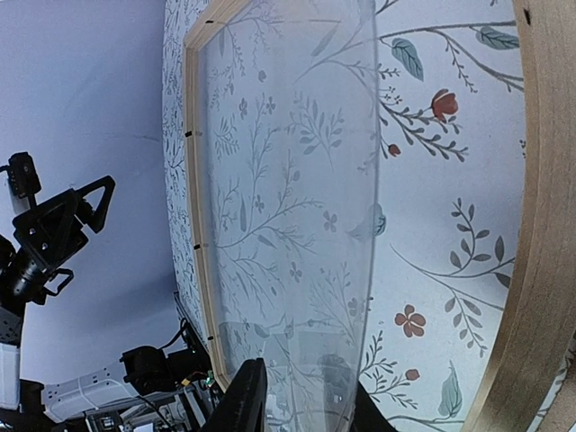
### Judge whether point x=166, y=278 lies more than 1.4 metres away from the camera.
no

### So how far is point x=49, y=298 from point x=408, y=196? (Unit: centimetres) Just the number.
73.5

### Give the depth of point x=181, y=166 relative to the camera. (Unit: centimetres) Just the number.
44.5

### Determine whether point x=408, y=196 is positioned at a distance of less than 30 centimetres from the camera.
yes

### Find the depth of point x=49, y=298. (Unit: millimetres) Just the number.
520

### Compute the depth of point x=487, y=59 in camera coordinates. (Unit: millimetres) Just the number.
80

